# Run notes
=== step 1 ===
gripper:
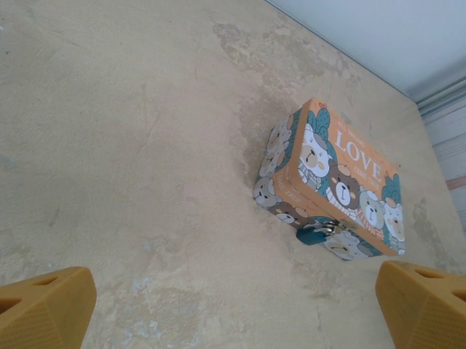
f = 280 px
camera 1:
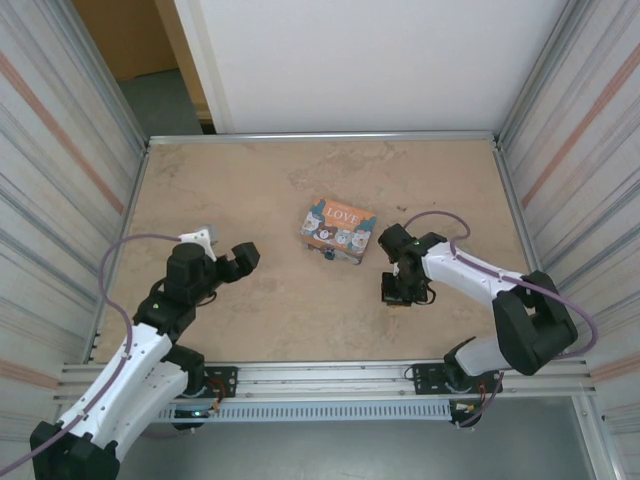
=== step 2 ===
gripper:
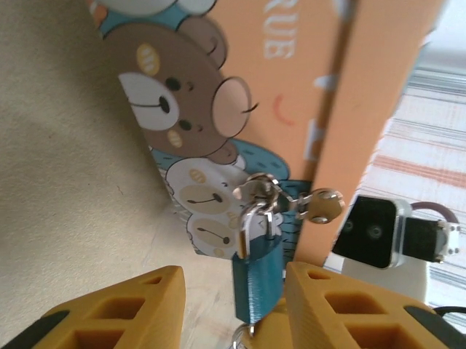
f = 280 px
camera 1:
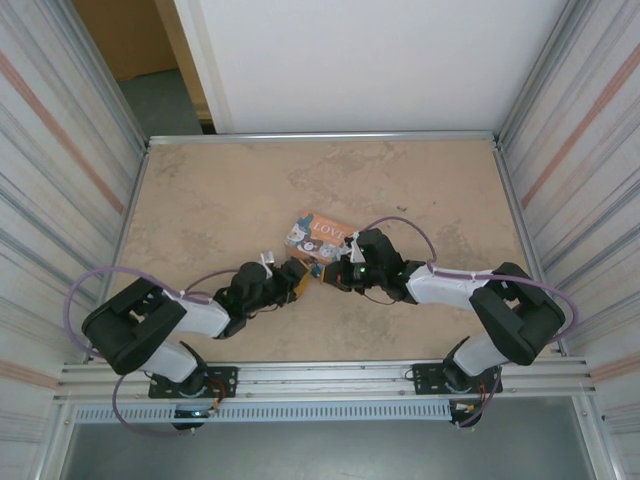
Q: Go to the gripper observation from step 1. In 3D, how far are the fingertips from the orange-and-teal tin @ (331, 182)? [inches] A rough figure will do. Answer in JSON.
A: {"answer_in": 9}
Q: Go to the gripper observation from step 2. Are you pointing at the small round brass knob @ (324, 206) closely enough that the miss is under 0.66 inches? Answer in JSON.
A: {"answer": false}
